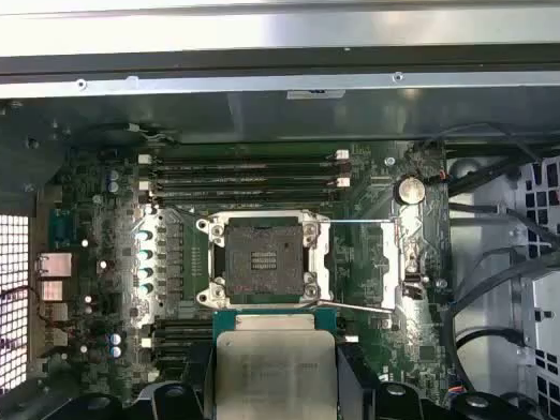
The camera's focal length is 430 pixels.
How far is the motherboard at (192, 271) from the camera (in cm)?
31.6
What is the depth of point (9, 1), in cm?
35.8
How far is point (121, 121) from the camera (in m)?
0.279
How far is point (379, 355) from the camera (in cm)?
31.9
